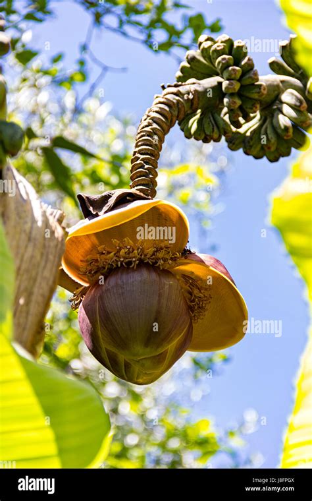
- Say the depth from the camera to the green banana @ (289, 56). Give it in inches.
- It's about 67.2 inches away.
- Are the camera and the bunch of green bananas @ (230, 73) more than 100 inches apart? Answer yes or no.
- no
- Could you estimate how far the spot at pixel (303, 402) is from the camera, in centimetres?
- Its depth is about 89.5 centimetres.
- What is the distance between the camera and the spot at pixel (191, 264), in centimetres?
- Close to 148.2 centimetres.
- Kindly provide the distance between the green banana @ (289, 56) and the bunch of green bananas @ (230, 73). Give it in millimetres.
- That's roughly 168 millimetres.
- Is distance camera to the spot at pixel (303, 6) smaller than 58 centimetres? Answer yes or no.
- no
